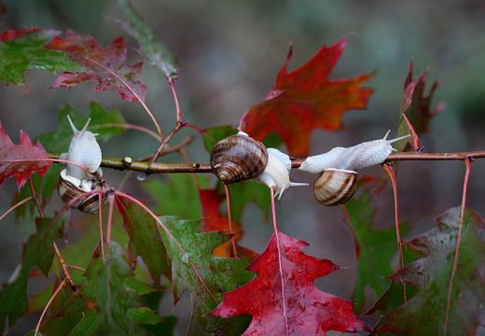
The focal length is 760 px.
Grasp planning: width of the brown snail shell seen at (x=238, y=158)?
3.2 cm

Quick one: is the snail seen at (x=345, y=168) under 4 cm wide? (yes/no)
Yes

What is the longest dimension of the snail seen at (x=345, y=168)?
6.2 cm

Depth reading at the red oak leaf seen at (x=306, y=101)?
52.1 cm

